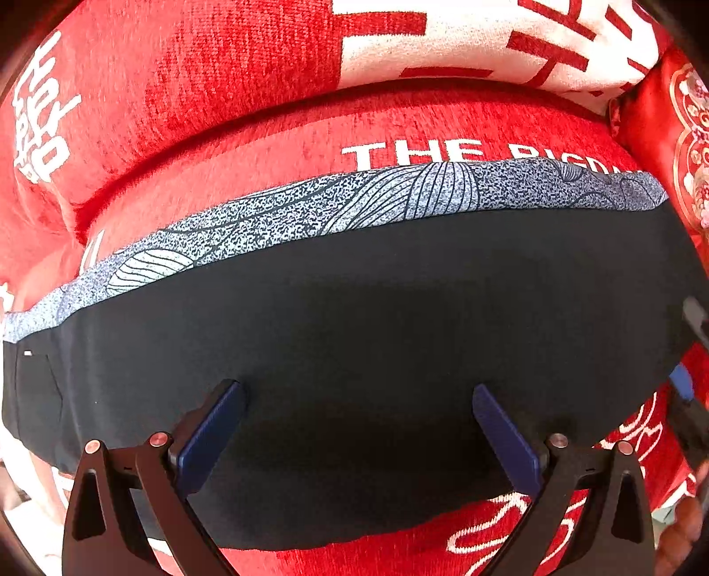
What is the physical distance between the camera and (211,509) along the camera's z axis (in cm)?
8.8

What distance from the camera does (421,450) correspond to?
95 mm

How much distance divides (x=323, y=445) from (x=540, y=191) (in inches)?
6.90

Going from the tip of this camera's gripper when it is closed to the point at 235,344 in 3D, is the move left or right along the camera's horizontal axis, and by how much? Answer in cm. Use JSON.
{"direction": "left", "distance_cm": 5.6}

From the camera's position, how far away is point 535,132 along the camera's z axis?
141 millimetres

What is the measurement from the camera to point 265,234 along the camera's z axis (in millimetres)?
132

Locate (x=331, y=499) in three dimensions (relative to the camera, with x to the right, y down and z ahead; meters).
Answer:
(-0.010, 0.082, 0.090)

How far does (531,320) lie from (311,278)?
10.5cm

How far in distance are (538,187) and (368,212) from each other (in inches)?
4.11

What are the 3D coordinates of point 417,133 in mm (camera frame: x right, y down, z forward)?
(38, -105, 144)

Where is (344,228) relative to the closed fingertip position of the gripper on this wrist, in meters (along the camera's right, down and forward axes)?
(-0.006, -0.071, 0.002)

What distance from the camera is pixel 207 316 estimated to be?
0.408 feet

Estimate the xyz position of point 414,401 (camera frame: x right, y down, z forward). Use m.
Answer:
(0.023, 0.040, 0.101)

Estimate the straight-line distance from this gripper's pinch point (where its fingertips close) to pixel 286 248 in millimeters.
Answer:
70

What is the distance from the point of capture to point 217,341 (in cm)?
11.9

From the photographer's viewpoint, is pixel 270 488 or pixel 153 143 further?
pixel 153 143

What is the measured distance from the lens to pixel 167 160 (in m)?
0.16

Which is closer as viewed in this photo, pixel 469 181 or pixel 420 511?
pixel 420 511

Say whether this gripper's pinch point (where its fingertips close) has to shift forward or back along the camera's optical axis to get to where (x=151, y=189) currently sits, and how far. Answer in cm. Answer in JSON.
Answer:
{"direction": "forward", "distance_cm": 3.1}

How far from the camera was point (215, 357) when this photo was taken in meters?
0.12

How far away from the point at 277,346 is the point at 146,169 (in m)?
0.20

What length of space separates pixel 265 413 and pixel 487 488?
0.10 m

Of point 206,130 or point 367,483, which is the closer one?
point 367,483

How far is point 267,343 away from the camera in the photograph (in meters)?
0.12

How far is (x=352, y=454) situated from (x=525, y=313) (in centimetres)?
9.7
